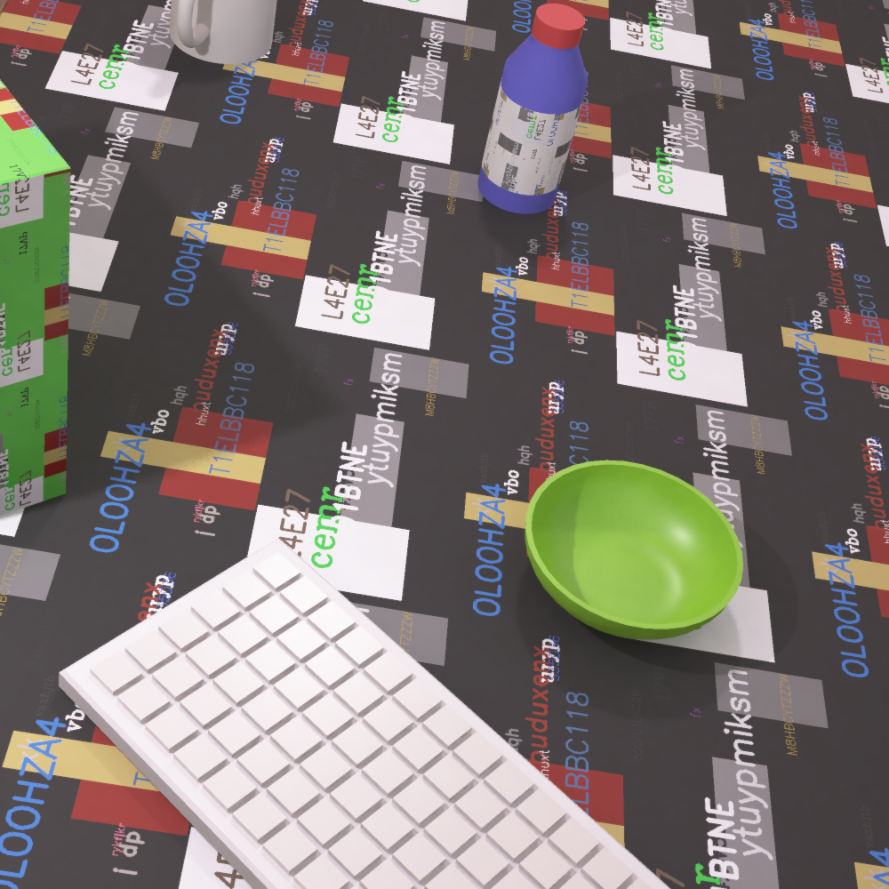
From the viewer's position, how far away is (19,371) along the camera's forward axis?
2.336 ft

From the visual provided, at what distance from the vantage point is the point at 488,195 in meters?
1.02

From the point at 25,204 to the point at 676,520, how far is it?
36.9 centimetres

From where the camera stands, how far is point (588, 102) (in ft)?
3.72

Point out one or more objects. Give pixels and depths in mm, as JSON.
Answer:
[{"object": "bowl", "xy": [632, 549], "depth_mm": 824}]

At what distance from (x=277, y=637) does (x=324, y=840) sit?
0.348ft

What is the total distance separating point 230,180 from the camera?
99.5 centimetres

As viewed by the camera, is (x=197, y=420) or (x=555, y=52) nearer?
(x=197, y=420)

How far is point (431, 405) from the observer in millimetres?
881

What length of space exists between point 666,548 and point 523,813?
7.66 inches

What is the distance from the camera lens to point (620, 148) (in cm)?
110.0

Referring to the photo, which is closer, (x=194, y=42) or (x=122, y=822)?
(x=122, y=822)

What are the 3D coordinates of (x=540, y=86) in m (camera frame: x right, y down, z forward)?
(0.058, -0.216, 0.961)

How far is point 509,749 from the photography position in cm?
70.9

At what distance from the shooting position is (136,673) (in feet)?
2.29

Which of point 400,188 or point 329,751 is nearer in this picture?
point 329,751

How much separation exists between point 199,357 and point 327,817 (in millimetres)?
305

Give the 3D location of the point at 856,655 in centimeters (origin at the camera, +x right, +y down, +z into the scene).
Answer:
(20.9, 10.7, 80.5)
